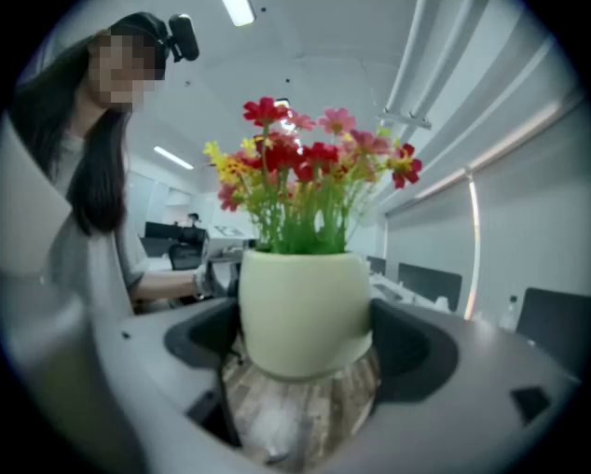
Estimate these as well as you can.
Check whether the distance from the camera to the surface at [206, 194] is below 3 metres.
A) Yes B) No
B
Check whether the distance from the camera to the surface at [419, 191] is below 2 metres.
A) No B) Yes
B
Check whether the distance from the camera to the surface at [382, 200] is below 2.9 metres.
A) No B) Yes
B
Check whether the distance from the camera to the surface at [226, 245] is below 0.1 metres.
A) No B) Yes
A
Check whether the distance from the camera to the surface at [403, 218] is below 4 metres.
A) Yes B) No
A
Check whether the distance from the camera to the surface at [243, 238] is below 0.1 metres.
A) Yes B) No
B
